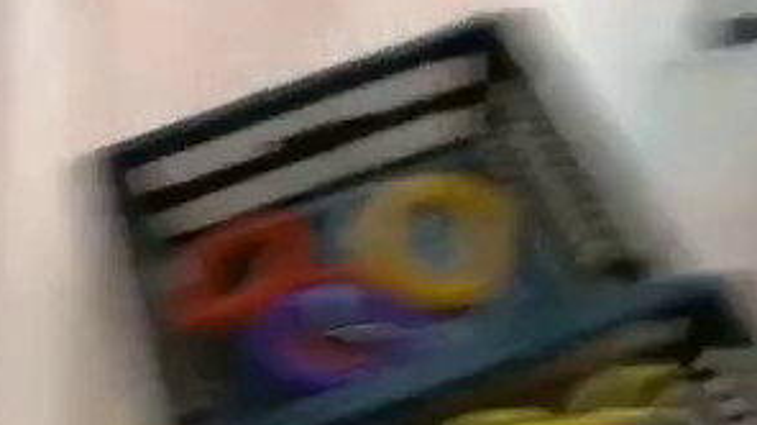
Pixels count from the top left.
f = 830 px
the black basket located at x=425, y=106 distance from viewpoint: 29.6 cm.
the yellow elastic located at x=441, y=288 grasp width: 5.7 cm.
straight-line distance the yellow elastic located at x=441, y=288 to the black basket located at x=425, y=106: 6.6 cm.
